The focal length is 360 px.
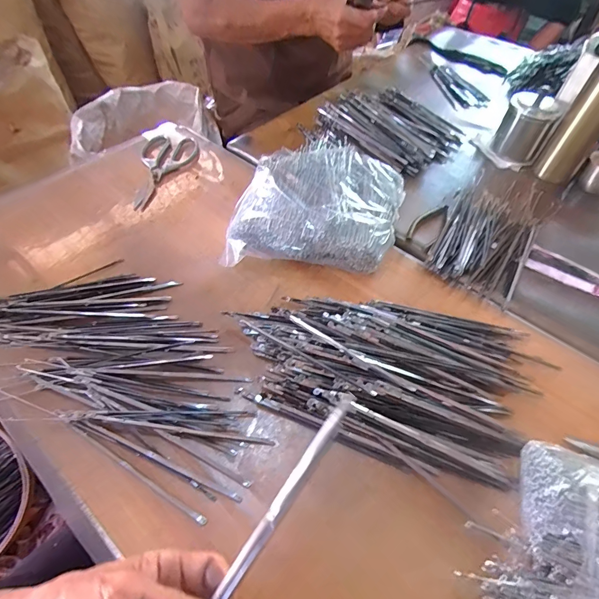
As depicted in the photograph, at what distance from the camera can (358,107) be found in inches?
26.36

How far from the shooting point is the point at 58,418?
35.6 cm

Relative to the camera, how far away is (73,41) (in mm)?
1631

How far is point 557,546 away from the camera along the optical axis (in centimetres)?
27.0

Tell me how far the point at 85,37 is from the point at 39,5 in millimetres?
175

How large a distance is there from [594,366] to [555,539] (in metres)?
0.232

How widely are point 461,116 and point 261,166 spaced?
46.7 cm

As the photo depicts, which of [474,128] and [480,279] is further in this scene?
[474,128]

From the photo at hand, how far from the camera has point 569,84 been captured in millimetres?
606

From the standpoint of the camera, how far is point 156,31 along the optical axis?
1.649 m

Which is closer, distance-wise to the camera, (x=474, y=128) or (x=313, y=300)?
(x=313, y=300)

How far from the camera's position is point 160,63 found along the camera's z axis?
1.641 meters

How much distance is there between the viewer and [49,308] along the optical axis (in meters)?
0.425

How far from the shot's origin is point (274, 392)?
1.253 feet

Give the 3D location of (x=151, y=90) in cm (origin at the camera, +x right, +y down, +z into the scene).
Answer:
(-38.5, -54.2, 94.0)

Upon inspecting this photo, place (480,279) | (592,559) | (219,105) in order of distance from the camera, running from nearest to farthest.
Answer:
(592,559)
(480,279)
(219,105)

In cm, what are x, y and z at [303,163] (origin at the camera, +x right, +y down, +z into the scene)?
(0.7, -20.6, 55.0)

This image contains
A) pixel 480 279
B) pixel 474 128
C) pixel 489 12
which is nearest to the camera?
pixel 480 279

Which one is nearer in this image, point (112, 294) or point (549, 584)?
point (549, 584)

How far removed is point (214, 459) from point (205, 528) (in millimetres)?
56

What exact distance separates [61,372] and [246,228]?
26.7 cm

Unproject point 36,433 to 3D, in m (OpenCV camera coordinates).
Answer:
(-0.255, 0.130, 0.351)

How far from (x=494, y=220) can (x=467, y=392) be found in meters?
0.290
